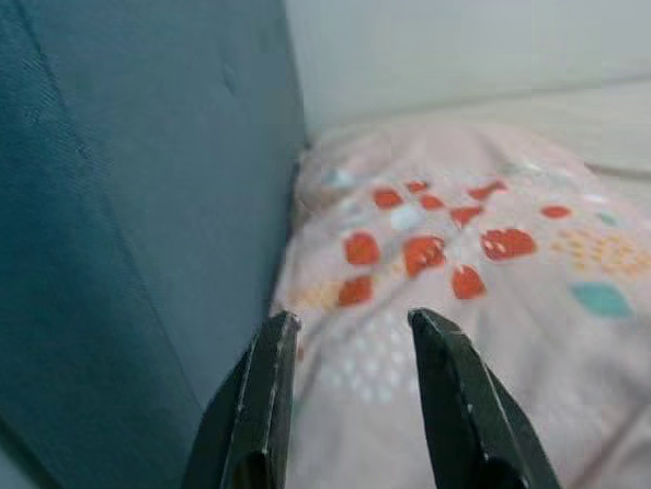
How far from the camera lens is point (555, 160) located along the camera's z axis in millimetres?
448

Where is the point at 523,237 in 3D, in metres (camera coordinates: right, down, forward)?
(0.135, -0.005, 0.304)

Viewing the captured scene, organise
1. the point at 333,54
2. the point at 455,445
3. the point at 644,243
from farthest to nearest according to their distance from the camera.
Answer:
the point at 333,54
the point at 644,243
the point at 455,445

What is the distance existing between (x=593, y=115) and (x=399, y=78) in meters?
0.381

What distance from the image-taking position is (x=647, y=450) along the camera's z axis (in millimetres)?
195

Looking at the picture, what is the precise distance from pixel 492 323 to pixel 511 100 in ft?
2.817

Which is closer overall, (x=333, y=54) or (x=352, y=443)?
(x=352, y=443)

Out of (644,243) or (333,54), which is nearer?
(644,243)

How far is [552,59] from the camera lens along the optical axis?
37.29 inches

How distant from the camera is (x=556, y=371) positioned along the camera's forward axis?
0.725ft

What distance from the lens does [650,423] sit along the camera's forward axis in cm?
20.0

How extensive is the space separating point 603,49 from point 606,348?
96.7 cm

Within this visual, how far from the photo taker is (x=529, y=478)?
0.209 feet

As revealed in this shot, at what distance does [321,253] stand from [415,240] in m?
0.071

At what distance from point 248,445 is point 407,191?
1.143 feet

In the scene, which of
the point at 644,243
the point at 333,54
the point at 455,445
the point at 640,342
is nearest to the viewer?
the point at 455,445

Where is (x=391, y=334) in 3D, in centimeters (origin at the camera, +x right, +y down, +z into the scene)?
(3.9, 5.3, 26.2)

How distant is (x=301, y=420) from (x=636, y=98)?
97.6 cm

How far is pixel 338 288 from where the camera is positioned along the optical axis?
310 millimetres

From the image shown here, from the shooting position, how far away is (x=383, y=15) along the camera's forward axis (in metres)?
0.888

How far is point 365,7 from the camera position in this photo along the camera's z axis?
34.61 inches

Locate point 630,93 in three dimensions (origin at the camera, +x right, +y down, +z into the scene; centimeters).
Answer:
(62.5, -30.9, 90.8)
